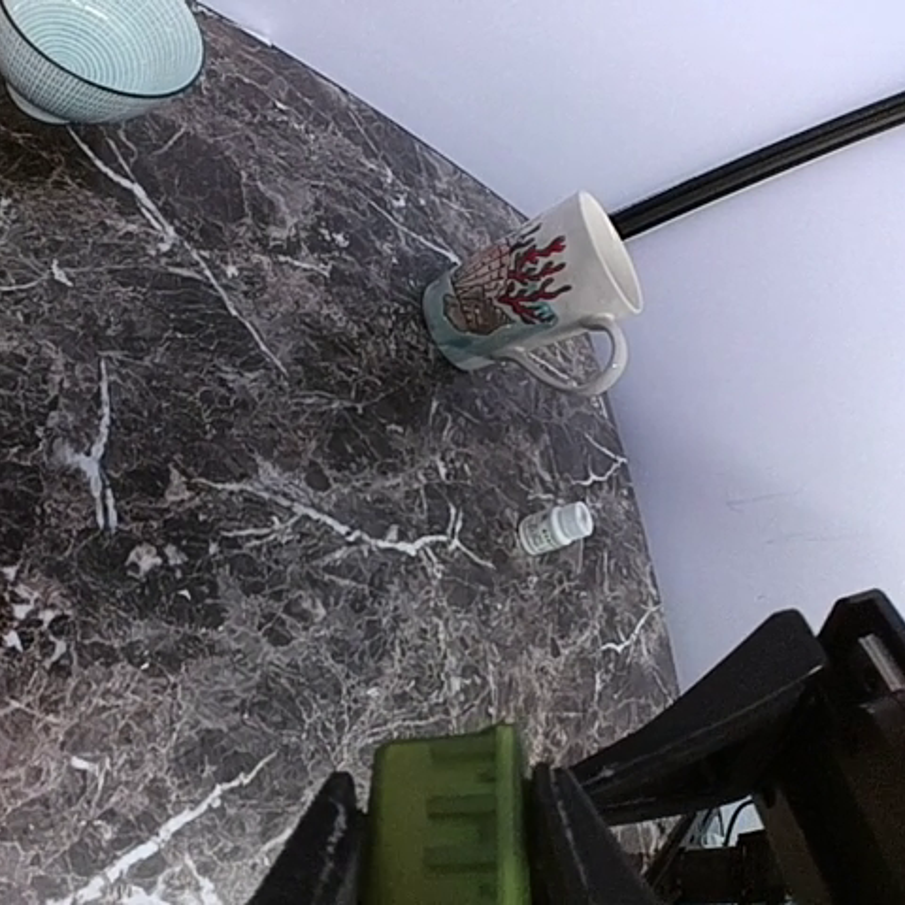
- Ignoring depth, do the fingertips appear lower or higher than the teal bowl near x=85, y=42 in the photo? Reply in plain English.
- The fingertips are lower in the photo.
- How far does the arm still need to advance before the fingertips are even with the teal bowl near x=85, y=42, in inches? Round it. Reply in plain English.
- In the gripper's forward direction, the gap from the tips to the teal bowl near x=85, y=42 measures 10in.
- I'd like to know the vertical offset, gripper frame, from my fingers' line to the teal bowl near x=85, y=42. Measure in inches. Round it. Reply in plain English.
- In the wrist camera image, the vertical offset of the teal bowl near x=85, y=42 from the gripper's pointing line is 7in up.
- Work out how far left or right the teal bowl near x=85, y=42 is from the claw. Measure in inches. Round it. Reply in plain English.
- The left-right offset of the teal bowl near x=85, y=42 with respect to the end effector is 7in left.
